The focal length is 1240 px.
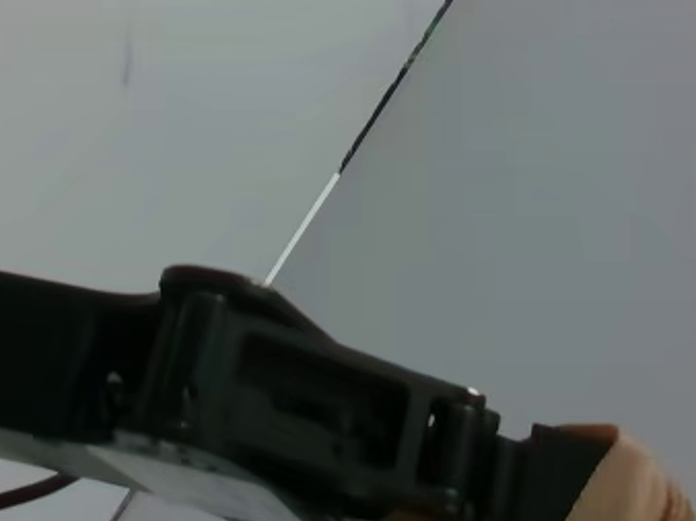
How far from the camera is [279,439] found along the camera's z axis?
6.99 inches

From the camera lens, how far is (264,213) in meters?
0.777

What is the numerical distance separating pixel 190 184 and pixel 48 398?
57.1 centimetres

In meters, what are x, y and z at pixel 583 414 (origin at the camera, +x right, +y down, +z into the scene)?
(0.112, 0.074, 0.602)

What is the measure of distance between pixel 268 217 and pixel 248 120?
63mm

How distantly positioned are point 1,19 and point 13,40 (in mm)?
13

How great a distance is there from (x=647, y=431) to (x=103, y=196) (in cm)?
33.4

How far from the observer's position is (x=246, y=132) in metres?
0.761

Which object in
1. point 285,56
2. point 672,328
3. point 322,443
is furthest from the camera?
point 285,56

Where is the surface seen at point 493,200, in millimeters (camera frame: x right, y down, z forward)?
(81, -33, 698)

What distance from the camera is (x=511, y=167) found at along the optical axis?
2.305 ft

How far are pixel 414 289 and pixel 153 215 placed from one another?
0.165m

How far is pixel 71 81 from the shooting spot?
70.3 centimetres

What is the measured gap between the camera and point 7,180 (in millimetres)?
690

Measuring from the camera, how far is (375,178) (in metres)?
0.754

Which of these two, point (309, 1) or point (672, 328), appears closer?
point (672, 328)

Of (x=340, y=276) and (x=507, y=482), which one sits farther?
(x=340, y=276)

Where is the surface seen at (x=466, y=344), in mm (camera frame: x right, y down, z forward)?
(62, 45, 661)

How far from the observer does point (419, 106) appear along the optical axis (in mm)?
762

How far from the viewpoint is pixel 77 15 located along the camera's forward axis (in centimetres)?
70.2

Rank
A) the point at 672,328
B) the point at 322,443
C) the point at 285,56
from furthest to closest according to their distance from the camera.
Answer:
1. the point at 285,56
2. the point at 672,328
3. the point at 322,443

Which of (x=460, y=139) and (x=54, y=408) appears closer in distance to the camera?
(x=54, y=408)

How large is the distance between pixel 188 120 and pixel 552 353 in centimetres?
26.3
